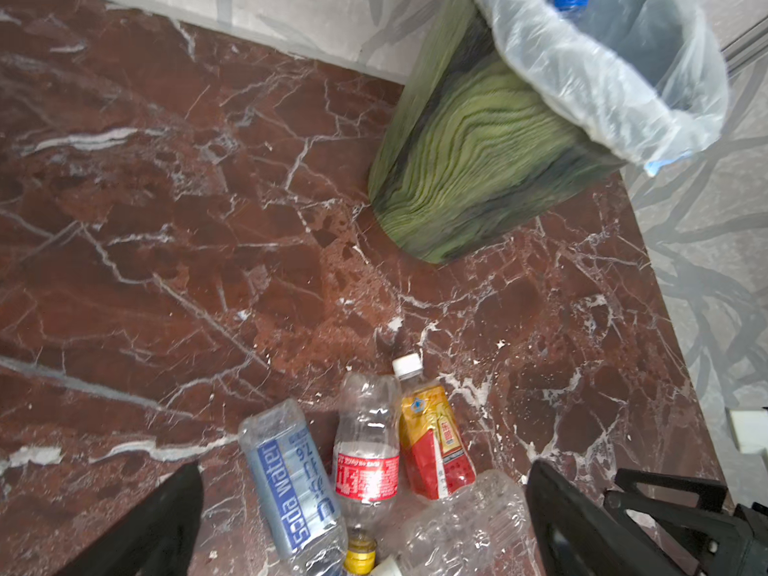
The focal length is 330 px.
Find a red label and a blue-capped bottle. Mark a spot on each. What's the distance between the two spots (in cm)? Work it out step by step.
Red label: pixel (367, 478), depth: about 28.3 cm
Blue-capped bottle: pixel (292, 481), depth: about 26.3 cm
Difference across the image: about 6.1 cm
Depth difference = 28.3 - 26.3 = 2.0 cm
Total distance = sqrt(difference across the image^2 + depth difference^2) = sqrt(6.1^2 + 2.0^2) = 6.4 cm
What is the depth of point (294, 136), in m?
0.430
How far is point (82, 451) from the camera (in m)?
0.268
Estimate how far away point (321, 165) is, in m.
0.431
